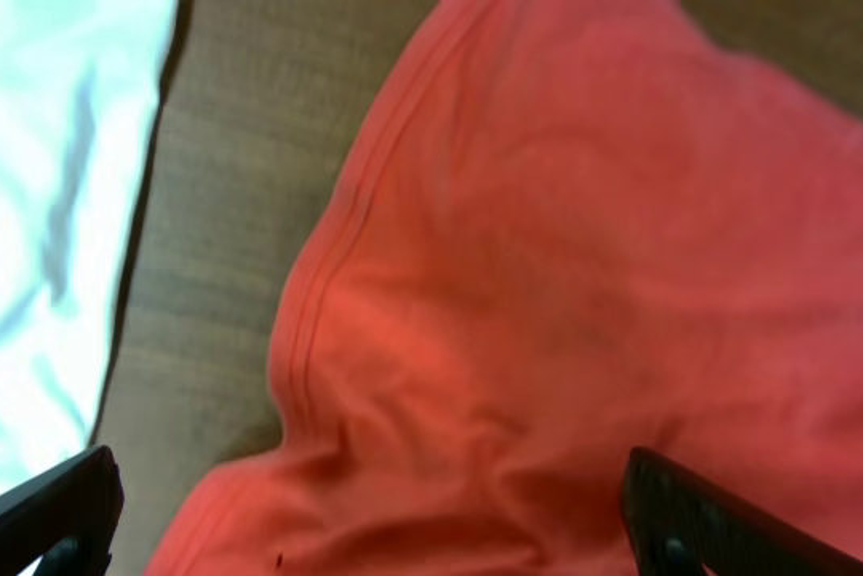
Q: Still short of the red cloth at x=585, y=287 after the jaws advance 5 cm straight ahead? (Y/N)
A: Y.
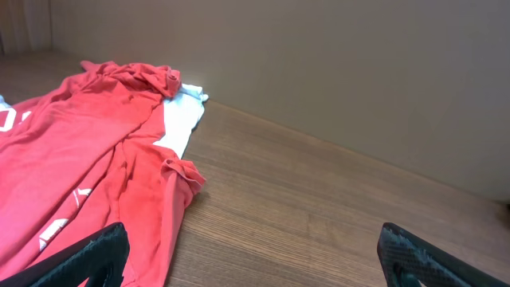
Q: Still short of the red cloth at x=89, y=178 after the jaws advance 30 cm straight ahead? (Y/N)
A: N.
